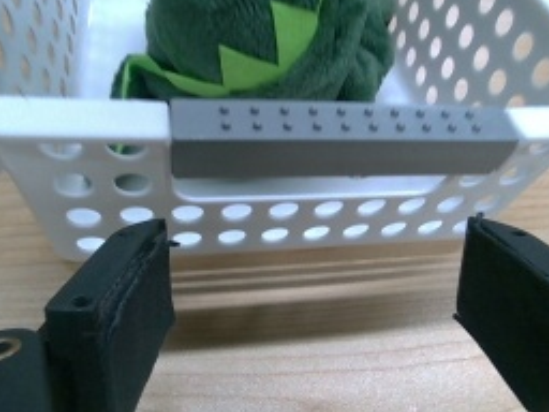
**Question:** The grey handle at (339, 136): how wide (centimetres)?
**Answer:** Approx. 1.6 centimetres

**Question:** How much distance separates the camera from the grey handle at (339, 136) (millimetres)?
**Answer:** Approx. 99 millimetres

